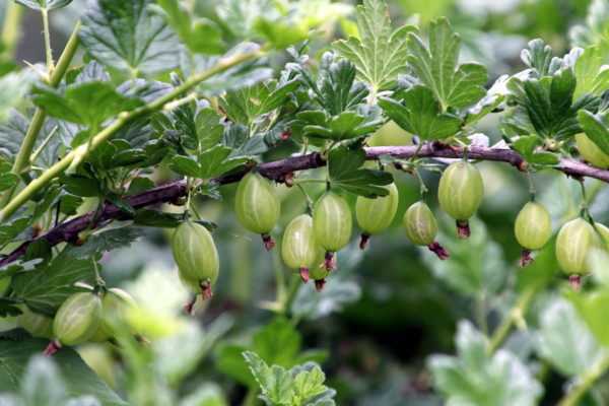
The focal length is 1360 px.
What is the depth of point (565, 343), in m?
0.385
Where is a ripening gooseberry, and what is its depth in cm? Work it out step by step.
Position in the image: (196, 257)
Endpoints: (186, 221), (206, 297)
Span in pixels = √((206 − 186)² + (297 − 221)²) = 79 px
Actual span ≈ 2.6 cm
Depth = focal length × actual span ÷ span in pixels = 1360 × 2.6 ÷ 79 = 44.8 cm
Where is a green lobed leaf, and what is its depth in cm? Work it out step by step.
Position in the image: (84, 103)
Endpoints: (34, 100), (142, 104)
Span in pixels = √((142 − 34)² + (104 − 100)²) = 108 px
Actual span ≈ 3.1 cm
Depth = focal length × actual span ÷ span in pixels = 1360 × 3.1 ÷ 108 = 39.0 cm
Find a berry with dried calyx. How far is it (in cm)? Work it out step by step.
Position in the image: (257, 206)
Endpoints: (249, 173), (268, 249)
Span in pixels = √((268 − 249)² + (249 − 173)²) = 78 px
Actual span ≈ 2.6 cm
Depth = focal length × actual span ÷ span in pixels = 1360 × 2.6 ÷ 78 = 45.3 cm
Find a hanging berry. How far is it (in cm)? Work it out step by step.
Position in the image: (332, 225)
Endpoints: (331, 269), (332, 192)
Span in pixels = √((332 − 331)² + (269 − 192)²) = 77 px
Actual span ≈ 2.6 cm
Depth = focal length × actual span ÷ span in pixels = 1360 × 2.6 ÷ 77 = 45.9 cm
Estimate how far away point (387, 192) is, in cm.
45.6
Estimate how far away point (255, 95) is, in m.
0.449
